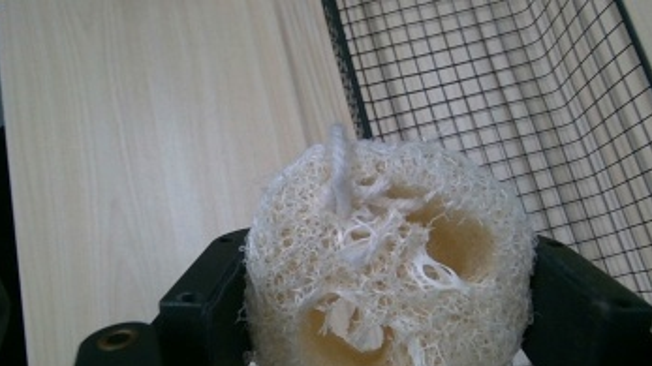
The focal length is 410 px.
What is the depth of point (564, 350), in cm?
7.5
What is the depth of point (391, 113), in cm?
28.5
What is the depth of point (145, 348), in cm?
6.1
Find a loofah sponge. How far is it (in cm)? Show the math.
Location: (391, 237)
Edge pixels: (248, 274), (529, 295)
Size in the image = √((529 − 248)² + (295 − 274)²) = 282 px
True size ≈ 5.6 cm
Distance from the camera = focal length × true size ÷ size in the image = 410 × 5.6 ÷ 282 = 8.1 cm
